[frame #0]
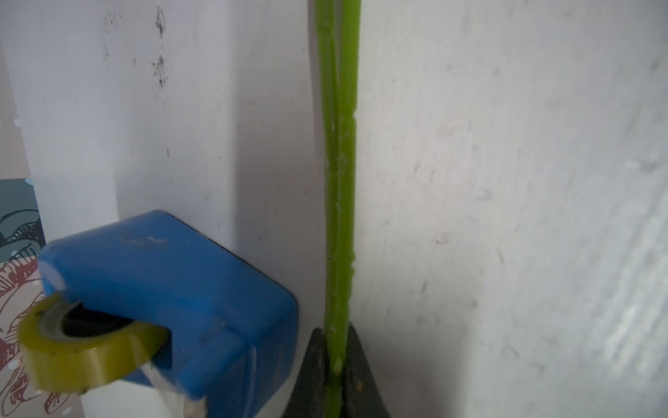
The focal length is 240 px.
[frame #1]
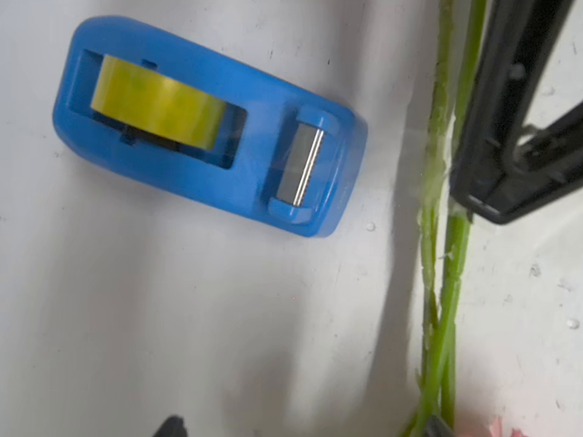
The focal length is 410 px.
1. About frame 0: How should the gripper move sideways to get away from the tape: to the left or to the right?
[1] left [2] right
2
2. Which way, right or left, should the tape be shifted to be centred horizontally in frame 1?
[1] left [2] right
2
